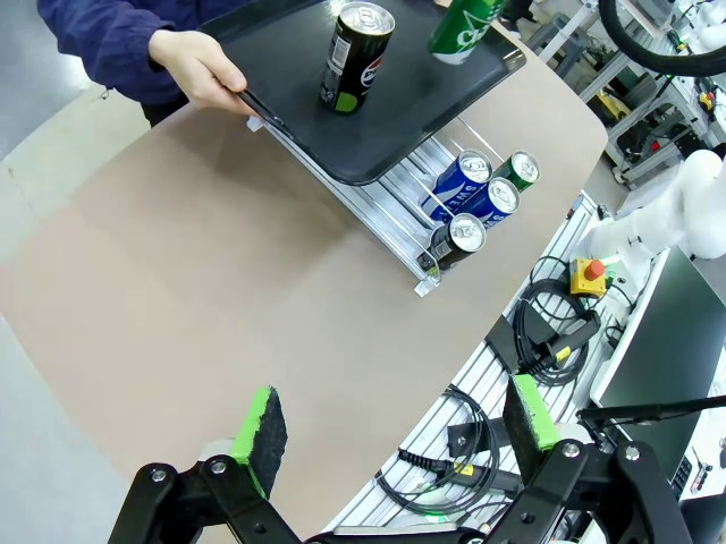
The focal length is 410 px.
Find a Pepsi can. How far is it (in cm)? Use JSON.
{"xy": [467, 175], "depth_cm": 50.8}
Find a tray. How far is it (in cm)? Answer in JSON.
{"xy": [276, 40], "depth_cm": 46.8}
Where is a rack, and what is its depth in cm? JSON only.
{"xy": [387, 204], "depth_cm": 61.7}
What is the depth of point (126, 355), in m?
0.468
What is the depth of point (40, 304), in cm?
44.6
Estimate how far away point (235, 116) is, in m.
0.596
